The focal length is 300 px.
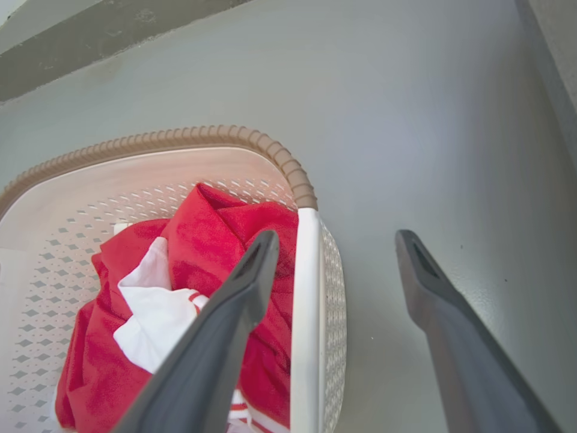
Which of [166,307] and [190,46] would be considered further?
[190,46]

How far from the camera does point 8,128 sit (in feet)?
2.209

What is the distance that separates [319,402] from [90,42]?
0.666m

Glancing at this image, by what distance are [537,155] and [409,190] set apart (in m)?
0.111

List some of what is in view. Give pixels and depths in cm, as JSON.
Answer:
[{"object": "grey ledge", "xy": [91, 36], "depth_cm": 52.5}]

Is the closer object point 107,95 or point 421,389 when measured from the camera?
point 421,389

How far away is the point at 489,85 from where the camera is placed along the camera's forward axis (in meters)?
0.263

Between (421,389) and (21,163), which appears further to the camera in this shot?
(21,163)

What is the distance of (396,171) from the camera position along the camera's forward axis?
10.86 inches

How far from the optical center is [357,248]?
0.264 metres

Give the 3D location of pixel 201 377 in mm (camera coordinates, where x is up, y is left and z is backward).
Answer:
(-34, 18, -64)

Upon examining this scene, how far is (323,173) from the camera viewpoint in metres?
0.308

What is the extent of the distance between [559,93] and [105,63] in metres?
0.686

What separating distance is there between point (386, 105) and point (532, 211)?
17.4cm

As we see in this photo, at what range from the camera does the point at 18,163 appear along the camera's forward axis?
23.45 inches

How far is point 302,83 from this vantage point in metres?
0.366

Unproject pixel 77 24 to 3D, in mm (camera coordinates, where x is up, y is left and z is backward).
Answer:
(319, 349, -512)

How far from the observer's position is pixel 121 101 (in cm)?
52.1
